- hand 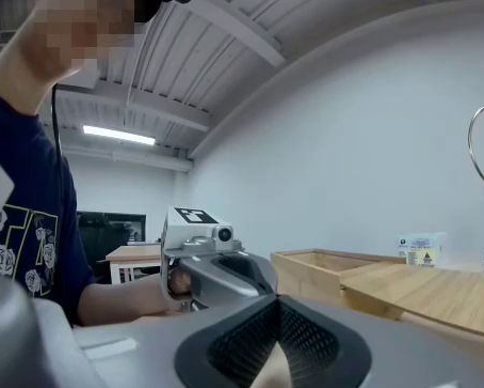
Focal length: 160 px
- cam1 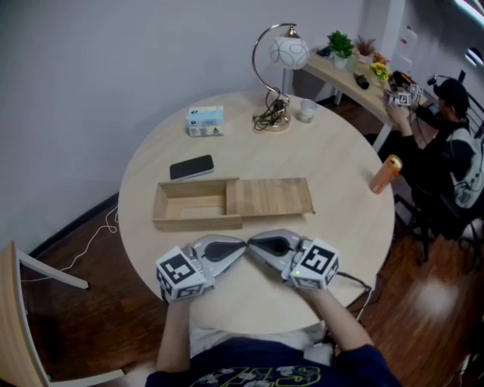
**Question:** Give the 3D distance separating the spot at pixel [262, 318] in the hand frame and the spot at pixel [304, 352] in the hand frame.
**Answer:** 3cm

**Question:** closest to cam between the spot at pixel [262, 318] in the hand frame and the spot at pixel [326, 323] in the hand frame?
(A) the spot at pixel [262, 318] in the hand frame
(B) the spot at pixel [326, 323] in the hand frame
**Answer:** (B)

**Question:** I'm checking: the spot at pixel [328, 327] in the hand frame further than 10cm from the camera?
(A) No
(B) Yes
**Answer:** (A)

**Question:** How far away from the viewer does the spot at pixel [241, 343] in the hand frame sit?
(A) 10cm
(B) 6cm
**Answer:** (B)

